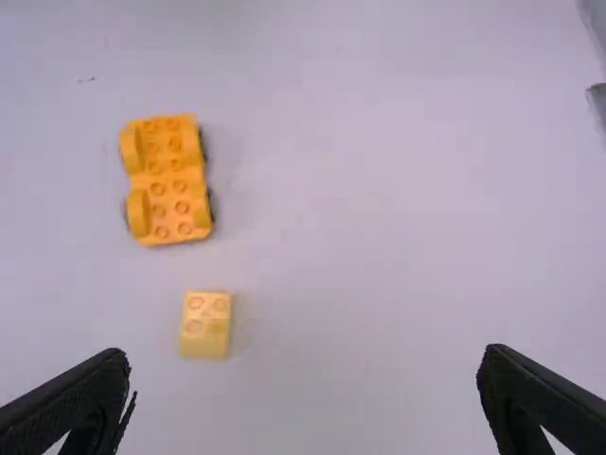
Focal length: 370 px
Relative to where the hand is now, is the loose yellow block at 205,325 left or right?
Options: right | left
left
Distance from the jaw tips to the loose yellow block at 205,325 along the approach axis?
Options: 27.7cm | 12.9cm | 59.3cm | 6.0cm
12.9cm
